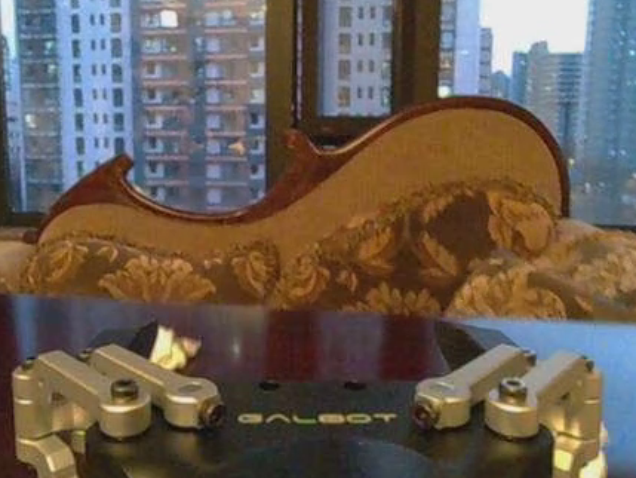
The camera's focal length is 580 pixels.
The actual distance between the spot at (x=564, y=34) and the spot at (x=372, y=282) is close to 141 centimetres.
Relative to the camera, the spot at (x=512, y=210) sits at a depth of 137 centimetres.
Of the spot at (x=399, y=17) and the spot at (x=543, y=152), the lower depth value goes to the spot at (x=543, y=152).
Of the spot at (x=360, y=305) and the spot at (x=564, y=34), the one farther from the camera is the spot at (x=564, y=34).
